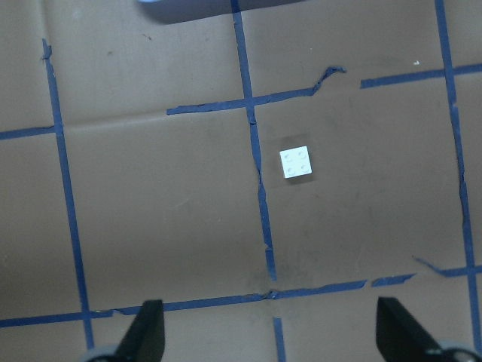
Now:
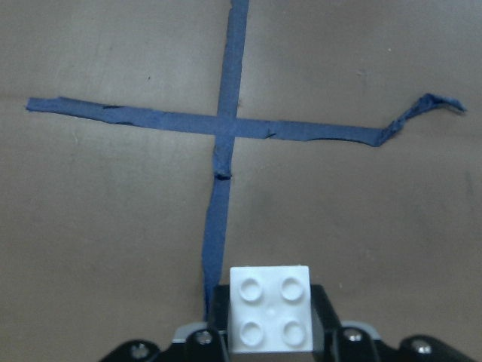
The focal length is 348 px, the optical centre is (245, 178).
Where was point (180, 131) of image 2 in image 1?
[231, 108]
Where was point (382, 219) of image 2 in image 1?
[318, 125]
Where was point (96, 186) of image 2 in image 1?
[204, 138]
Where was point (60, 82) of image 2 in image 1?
[174, 98]
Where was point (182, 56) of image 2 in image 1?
[222, 73]
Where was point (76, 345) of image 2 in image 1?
[216, 196]
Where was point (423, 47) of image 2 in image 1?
[327, 42]
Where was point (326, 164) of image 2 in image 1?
[293, 108]
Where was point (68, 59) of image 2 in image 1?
[174, 87]
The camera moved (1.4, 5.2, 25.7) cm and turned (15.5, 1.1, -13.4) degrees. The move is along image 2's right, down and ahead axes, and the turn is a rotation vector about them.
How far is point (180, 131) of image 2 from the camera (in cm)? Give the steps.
Match in image 1: (231, 108)
Lens distortion: small
Without the rotation = (231, 108) rotated by (-15.5, -1.1, 13.4) degrees = (230, 200)
Parallax in y = 200 − 131 = 69 px
Pixels from centre = 200 − 178 = 22 px
Depth = (focal length × move down − pixels from centre × move ahead) / parallax = (348 × 5.2 − 22 × 25.7) / 69 = (1809.6 − 565.4) / 69 = 1244.2 / 69 = 18.0 cm
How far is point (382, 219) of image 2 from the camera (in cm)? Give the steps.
Match in image 1: (318, 125)
Lens distortion: small
Without the rotation = (318, 125) rotated by (-15.5, -1.1, 13.4) degrees = (310, 237)
Parallax in x = 310 − 382 = -72 px
Pixels from centre = 310 − 245 = 65 px
Depth = (focal length × move right − pixels from centre × move ahead) / parallax = (348 × 1.4 − 65 × 25.7) / (-72) = (487.2 − 1670.5) / (-72) = -1183.3 / (-72) = 16.4 cm
